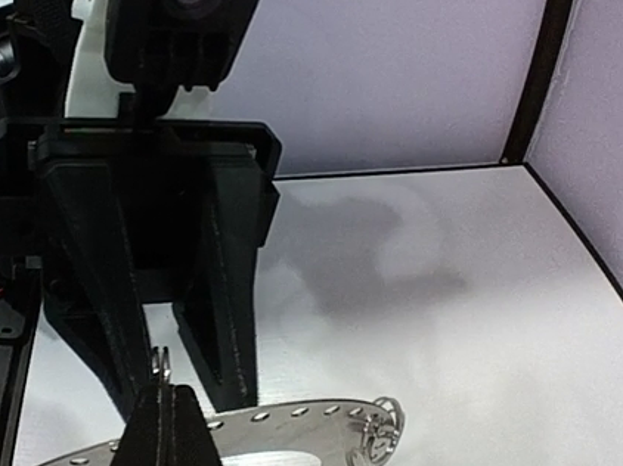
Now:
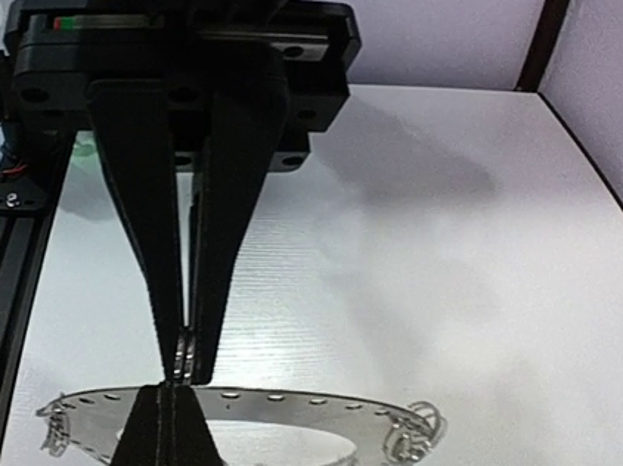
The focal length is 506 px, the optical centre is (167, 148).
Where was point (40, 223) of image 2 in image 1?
[19, 351]
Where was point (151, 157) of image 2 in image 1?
moved
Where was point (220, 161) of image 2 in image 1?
moved
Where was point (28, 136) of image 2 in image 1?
[0, 262]
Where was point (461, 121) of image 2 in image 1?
[446, 208]
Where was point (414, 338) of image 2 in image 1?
[399, 457]
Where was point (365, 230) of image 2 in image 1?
[349, 345]
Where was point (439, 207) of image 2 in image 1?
[425, 311]
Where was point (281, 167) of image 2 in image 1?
moved
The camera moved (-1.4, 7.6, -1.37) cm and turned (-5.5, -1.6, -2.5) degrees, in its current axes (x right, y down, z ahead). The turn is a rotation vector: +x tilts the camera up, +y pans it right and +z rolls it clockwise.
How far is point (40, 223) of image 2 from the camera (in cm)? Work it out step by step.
In image 1: (19, 351)
Lens distortion: too large to triangulate
Estimated depth ~ 50.4 cm
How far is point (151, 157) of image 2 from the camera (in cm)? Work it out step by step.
In image 1: it moved, so can't triangulate
Estimated depth ~ 11.9 cm
